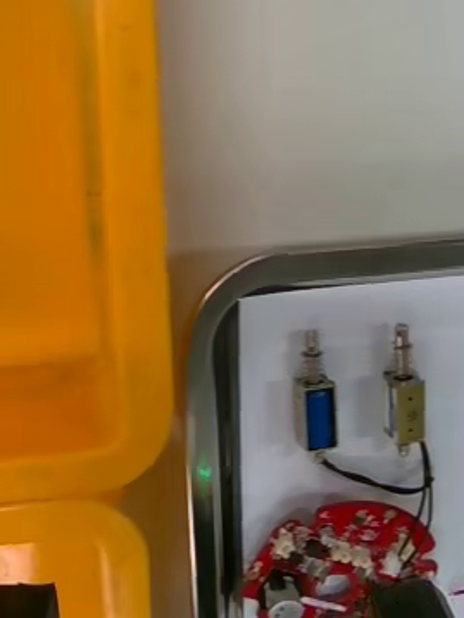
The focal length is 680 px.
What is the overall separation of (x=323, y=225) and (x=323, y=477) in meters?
0.118

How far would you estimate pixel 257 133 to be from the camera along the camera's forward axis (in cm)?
26.2

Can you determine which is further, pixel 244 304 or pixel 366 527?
pixel 366 527

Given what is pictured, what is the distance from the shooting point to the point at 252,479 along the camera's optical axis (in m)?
0.308

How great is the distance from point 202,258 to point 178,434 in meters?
0.077

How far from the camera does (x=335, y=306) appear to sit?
0.950 ft

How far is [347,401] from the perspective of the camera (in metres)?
0.306

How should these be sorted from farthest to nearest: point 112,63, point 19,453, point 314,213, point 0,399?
1. point 314,213
2. point 0,399
3. point 19,453
4. point 112,63

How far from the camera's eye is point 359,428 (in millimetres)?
312

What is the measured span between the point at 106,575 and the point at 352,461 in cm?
13.1

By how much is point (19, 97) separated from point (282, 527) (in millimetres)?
211

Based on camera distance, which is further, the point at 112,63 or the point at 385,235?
the point at 385,235

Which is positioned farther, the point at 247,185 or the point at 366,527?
the point at 366,527

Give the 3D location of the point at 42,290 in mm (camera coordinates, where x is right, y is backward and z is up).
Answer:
(-74, -262, 7)

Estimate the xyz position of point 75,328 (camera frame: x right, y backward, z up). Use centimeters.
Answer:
(-6.3, -27.0, -0.8)

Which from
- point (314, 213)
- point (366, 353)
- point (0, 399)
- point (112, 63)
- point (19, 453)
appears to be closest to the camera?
point (112, 63)

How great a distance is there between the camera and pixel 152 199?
193mm

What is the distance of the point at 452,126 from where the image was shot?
27.8cm

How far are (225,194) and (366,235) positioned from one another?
6.3 centimetres

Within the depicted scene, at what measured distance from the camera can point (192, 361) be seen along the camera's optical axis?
0.255 metres

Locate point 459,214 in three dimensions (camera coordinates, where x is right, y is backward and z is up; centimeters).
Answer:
(9.7, -29.1, 4.0)

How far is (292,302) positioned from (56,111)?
0.120m

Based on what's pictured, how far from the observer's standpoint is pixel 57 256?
0.259 meters
